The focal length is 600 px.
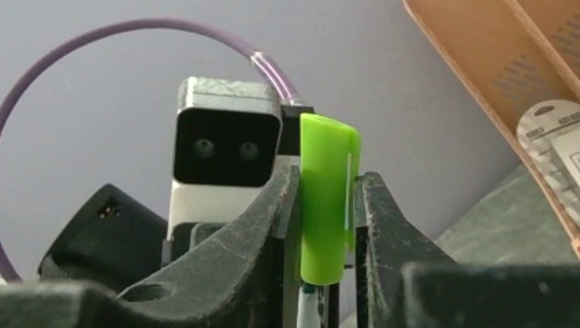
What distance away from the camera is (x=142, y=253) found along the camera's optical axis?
31.1cm

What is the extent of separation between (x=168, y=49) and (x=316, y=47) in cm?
17.1

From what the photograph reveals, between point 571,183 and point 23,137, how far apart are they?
0.60m

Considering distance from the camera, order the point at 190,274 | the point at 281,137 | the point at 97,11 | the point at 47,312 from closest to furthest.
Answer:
1. the point at 47,312
2. the point at 190,274
3. the point at 281,137
4. the point at 97,11

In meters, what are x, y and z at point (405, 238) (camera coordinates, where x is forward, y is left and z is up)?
(0.096, -0.019, -0.012)

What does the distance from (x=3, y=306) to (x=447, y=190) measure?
754mm

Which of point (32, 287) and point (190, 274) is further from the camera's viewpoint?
point (190, 274)

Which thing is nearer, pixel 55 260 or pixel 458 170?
pixel 55 260

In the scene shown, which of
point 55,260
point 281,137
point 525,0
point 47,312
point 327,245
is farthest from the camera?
point 525,0

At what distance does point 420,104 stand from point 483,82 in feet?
0.36

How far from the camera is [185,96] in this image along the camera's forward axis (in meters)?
0.24

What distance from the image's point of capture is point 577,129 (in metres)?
0.54

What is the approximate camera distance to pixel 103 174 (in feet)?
2.41

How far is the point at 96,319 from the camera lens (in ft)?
0.13

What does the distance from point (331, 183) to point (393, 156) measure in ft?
2.01

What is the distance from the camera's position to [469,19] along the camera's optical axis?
600mm

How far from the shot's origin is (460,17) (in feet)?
1.97

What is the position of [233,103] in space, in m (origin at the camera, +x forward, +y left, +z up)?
(0.241, 0.022, 0.025)

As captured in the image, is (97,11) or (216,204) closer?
(216,204)

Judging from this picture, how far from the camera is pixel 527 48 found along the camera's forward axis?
60.3 centimetres

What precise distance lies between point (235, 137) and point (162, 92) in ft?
1.59

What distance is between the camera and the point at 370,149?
739 mm

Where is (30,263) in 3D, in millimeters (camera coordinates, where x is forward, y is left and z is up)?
(763, 308, -116)
